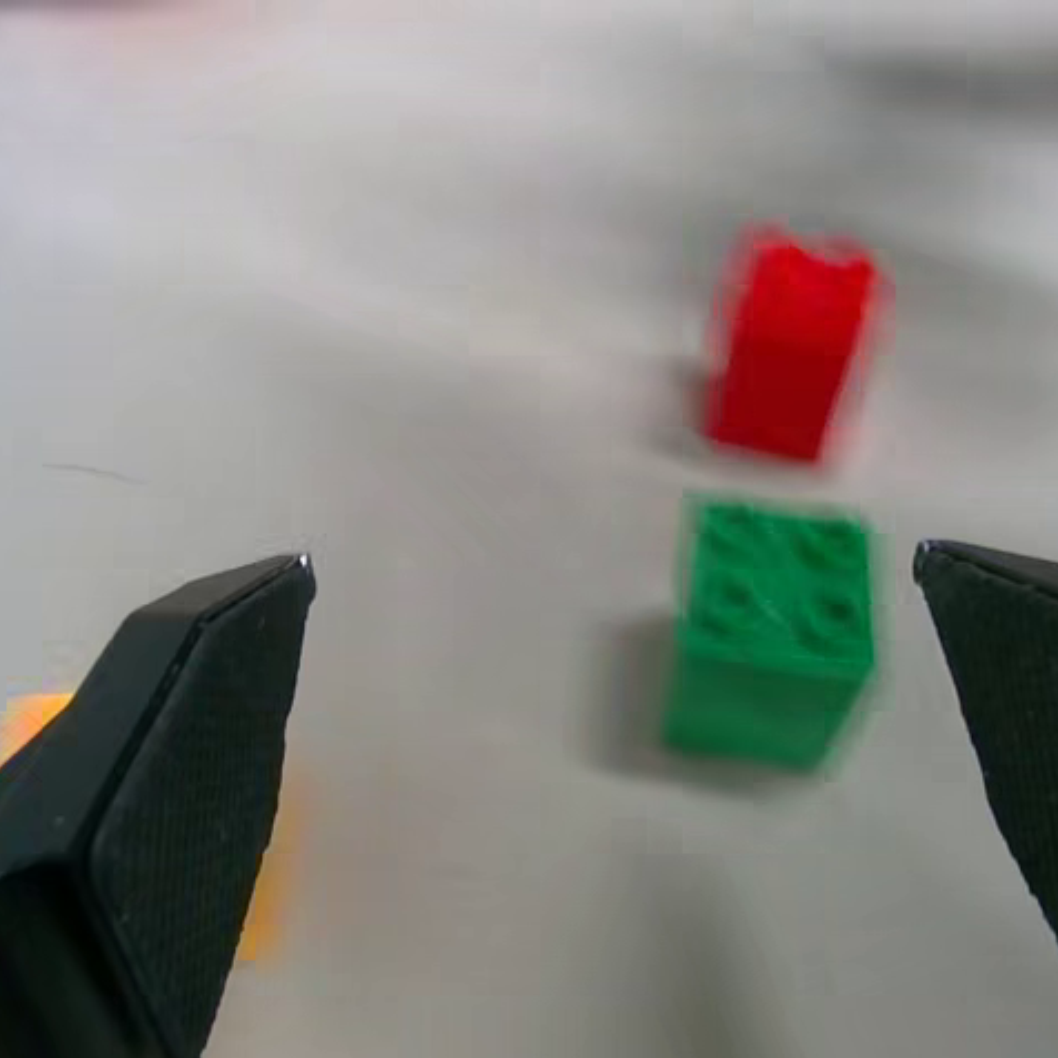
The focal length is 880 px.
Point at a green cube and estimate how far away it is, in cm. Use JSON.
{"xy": [774, 661], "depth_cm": 12.9}
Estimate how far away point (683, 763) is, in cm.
15.2
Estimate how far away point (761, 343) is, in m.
0.177
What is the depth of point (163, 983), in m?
0.063
